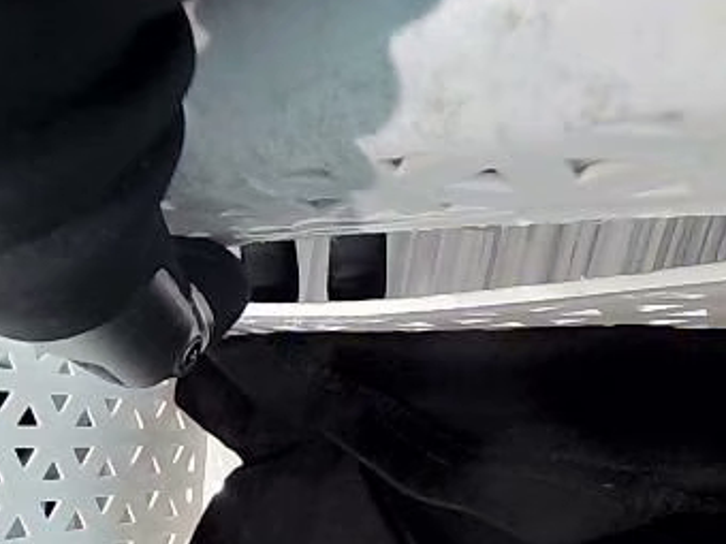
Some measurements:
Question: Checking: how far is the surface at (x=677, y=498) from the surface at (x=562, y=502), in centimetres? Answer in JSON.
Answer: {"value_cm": 2.7}

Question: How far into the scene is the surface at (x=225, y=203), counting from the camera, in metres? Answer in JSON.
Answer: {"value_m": 0.093}

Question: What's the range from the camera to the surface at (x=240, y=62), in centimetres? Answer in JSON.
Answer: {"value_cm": 7.0}

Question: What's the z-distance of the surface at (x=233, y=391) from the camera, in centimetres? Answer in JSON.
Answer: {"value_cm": 21.5}

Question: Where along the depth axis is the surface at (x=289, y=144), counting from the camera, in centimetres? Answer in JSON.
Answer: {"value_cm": 7.6}

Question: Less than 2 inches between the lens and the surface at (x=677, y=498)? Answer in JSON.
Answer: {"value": false}

